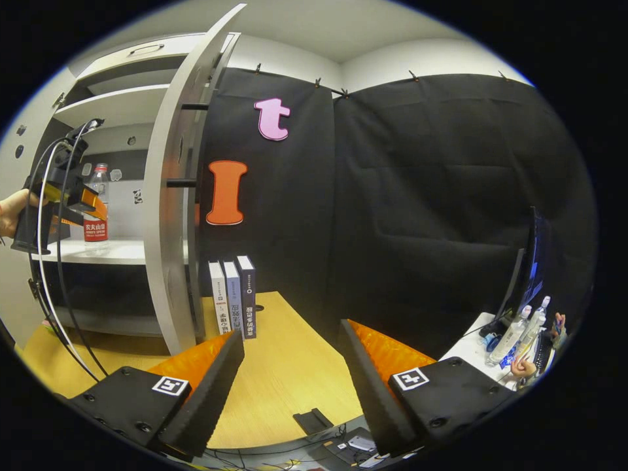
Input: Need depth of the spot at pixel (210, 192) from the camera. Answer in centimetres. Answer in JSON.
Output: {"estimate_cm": 75.8}
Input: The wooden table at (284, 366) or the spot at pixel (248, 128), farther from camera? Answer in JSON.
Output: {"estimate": "spot at pixel (248, 128)"}
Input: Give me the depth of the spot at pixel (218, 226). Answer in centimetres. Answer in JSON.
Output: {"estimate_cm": 79.6}
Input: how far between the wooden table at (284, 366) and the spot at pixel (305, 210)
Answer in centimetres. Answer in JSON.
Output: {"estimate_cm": 76.5}
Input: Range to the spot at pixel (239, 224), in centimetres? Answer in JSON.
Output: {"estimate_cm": 84.4}
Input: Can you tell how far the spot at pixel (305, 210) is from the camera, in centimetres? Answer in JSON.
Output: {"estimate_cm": 100.1}
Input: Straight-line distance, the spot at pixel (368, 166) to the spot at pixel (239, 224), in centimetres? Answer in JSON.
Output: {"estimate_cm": 70.4}
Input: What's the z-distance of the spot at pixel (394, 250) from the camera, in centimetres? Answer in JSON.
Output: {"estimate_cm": 90.6}
